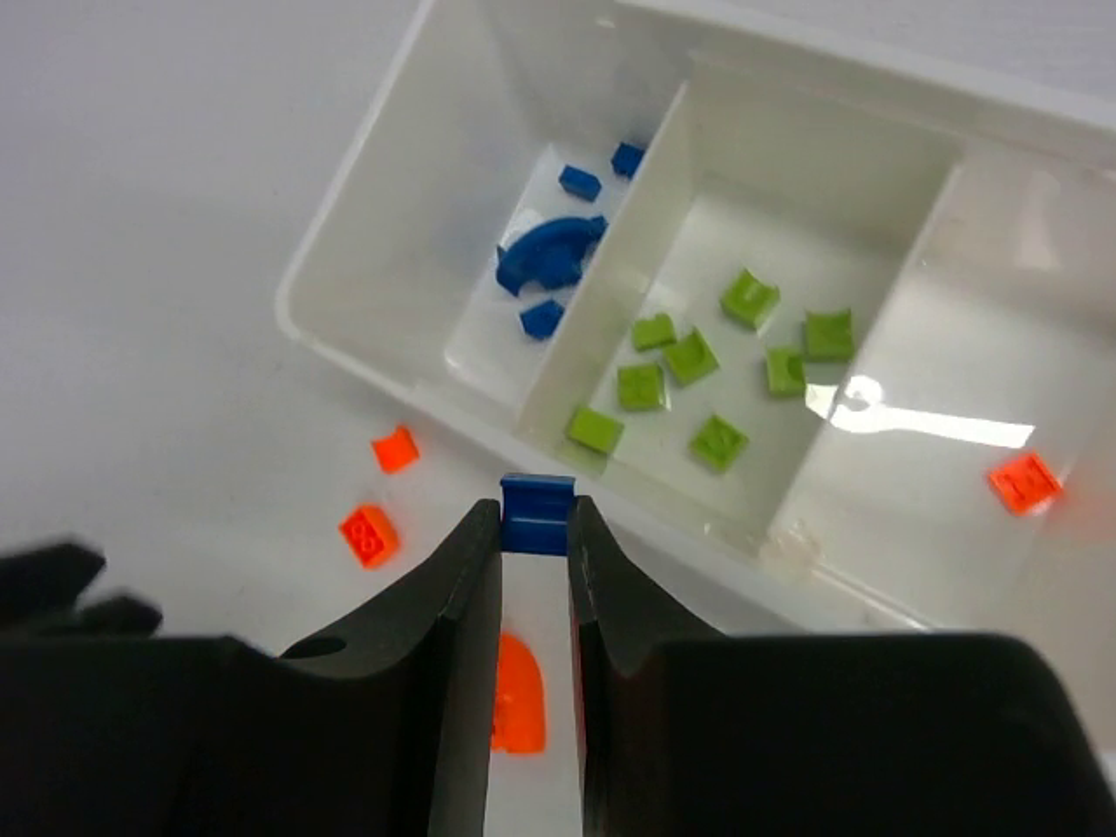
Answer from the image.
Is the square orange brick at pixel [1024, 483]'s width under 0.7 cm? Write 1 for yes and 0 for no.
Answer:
0
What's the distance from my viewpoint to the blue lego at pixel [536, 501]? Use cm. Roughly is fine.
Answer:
It's about 15 cm away.
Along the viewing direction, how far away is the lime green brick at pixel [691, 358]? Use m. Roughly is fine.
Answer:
I'd say 0.26 m.
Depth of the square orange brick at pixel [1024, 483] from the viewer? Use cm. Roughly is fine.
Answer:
Roughly 23 cm from the viewpoint.
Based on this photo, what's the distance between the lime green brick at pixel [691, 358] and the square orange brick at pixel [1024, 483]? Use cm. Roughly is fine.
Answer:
It comes to 12 cm.
